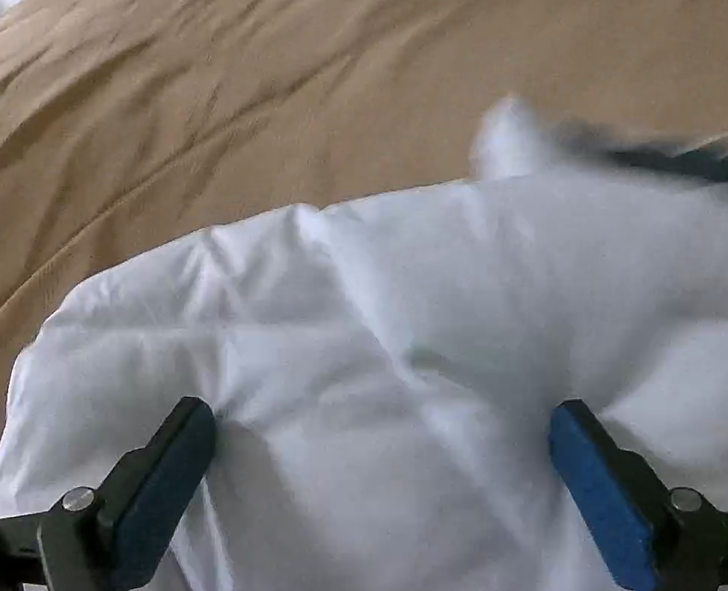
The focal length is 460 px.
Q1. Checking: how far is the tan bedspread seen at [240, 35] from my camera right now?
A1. About 313 millimetres.

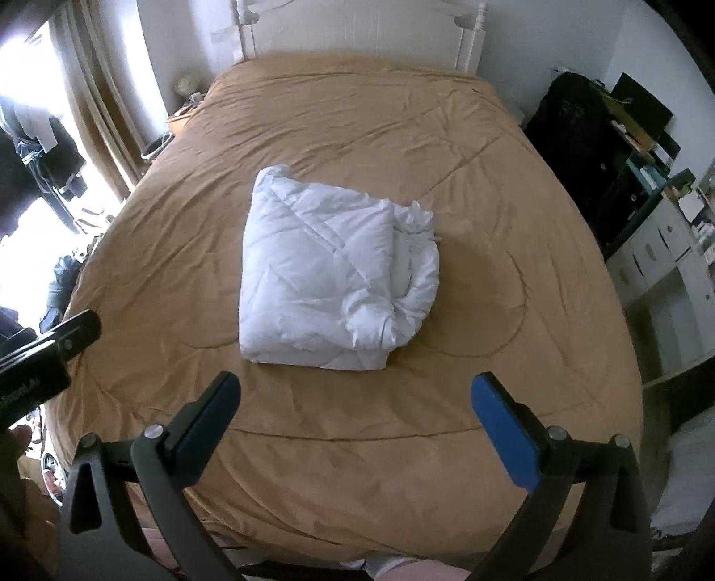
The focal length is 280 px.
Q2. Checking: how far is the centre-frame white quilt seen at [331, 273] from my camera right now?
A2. About 378 millimetres.

